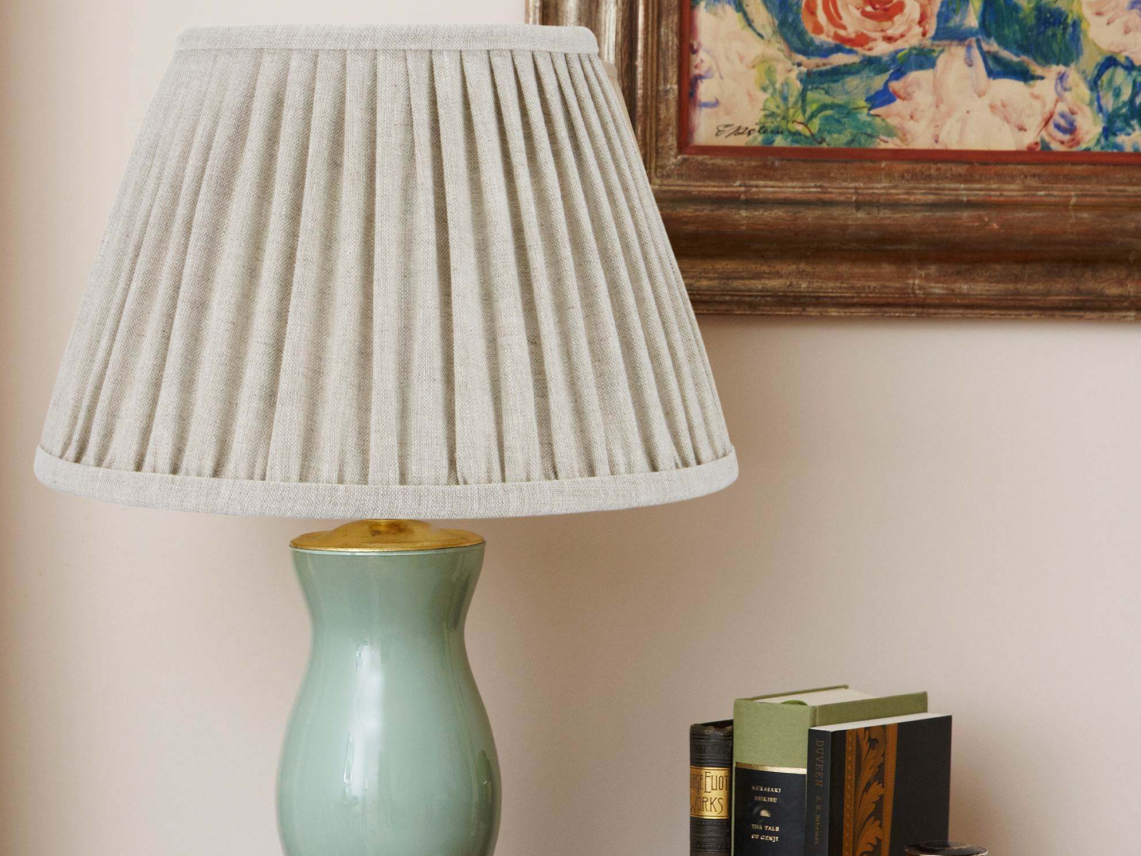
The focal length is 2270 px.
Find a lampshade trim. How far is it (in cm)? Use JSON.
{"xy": [386, 500], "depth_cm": 113.7}
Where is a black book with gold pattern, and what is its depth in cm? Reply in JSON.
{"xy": [862, 851], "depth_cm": 138.2}
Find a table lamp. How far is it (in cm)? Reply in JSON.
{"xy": [387, 390], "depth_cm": 114.8}
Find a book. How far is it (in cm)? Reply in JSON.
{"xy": [777, 844], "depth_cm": 137.7}
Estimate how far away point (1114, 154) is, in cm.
157.6
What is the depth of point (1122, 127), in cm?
157.8
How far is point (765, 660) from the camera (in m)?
1.60
